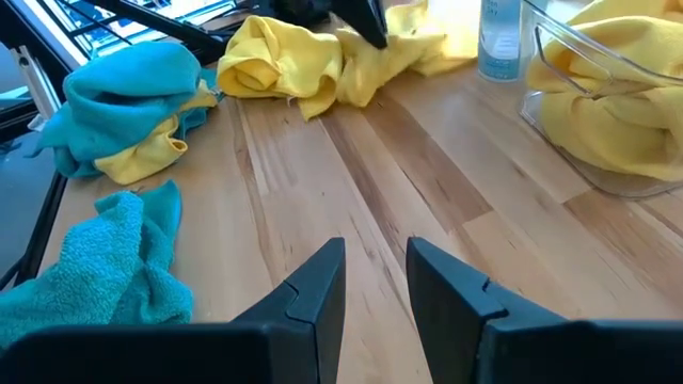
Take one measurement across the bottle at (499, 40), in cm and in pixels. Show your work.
Actual size ≈ 3.8 cm
Edge pixels: (479, 40), (519, 41)
Apparent size = √((519 − 479)² + (41 − 40)²) = 40 px
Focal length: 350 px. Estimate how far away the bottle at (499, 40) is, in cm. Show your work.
Distance = focal length × actual size ÷ apparent size = 350 × 3.8 ÷ 40 = 33.2 cm
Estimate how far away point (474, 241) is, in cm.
25.9
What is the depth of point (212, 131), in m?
0.428
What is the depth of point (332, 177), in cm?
33.3
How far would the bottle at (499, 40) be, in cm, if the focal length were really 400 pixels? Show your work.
Distance = focal length × actual size ÷ apparent size = 400 × 3.8 ÷ 40 = 38.0 cm
